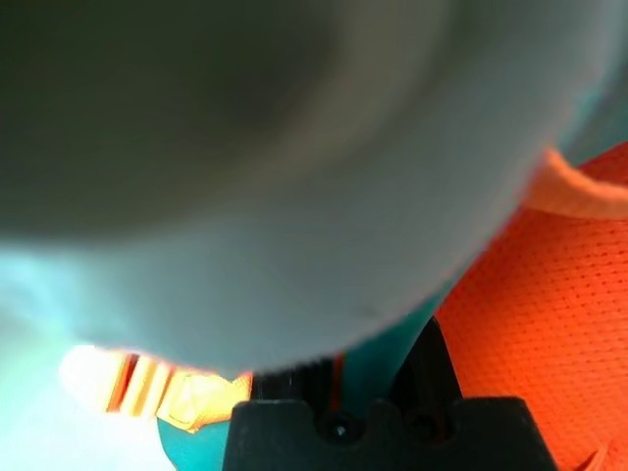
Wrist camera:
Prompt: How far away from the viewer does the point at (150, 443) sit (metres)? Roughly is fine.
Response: 0.20

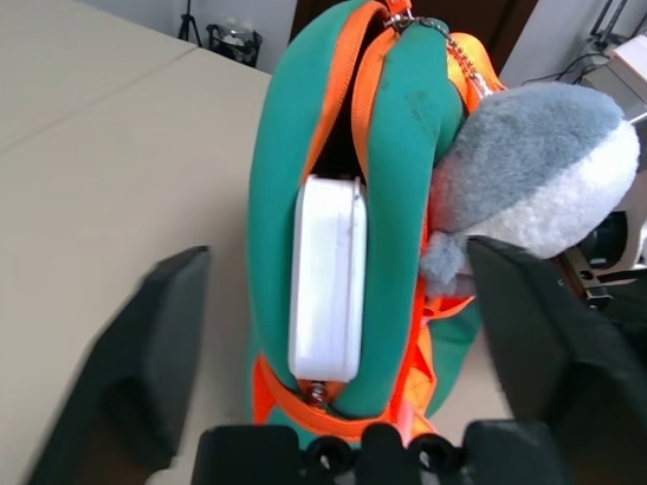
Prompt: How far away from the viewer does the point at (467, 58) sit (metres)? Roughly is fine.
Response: 0.22

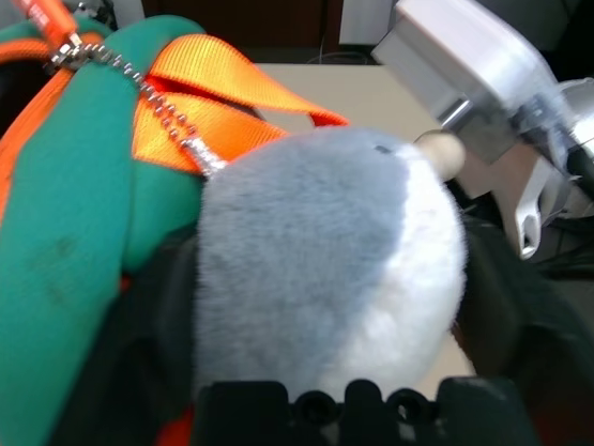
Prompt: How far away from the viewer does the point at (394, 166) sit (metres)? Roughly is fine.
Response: 0.09

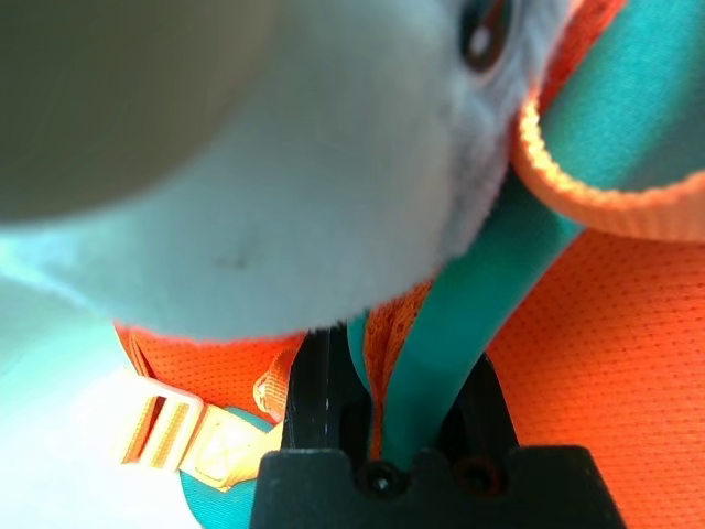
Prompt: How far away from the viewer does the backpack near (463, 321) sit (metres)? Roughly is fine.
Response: 0.07

